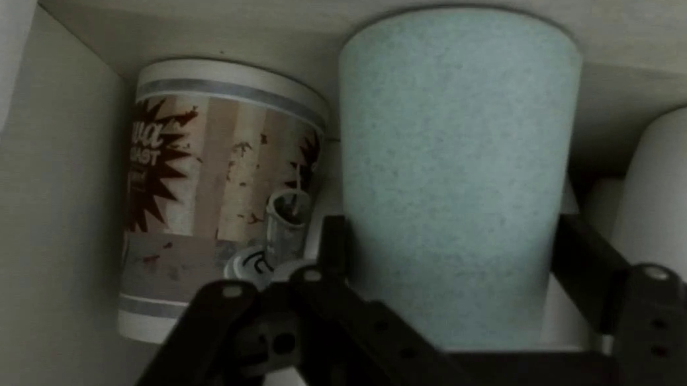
camera range to pixel x=96, y=53 ... 8.1 inches
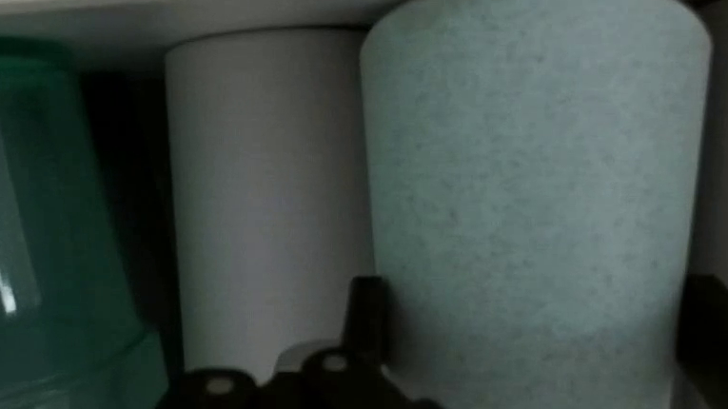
camera range to pixel x=221, y=56 ... 7.5 inches
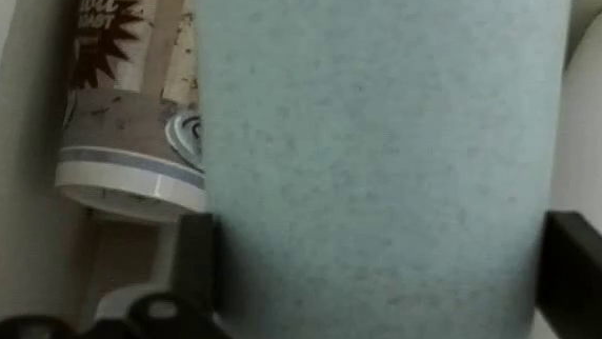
camera range to pixel x=269, y=247 ... 5.9 inches
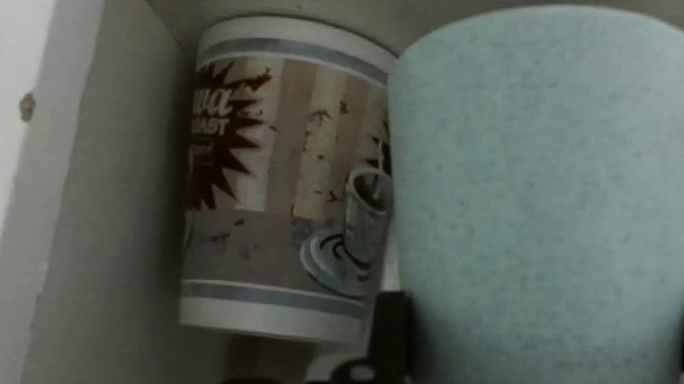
camera range to the pale blue-green speckled cup located at x=551, y=185 ... 5.4 inches
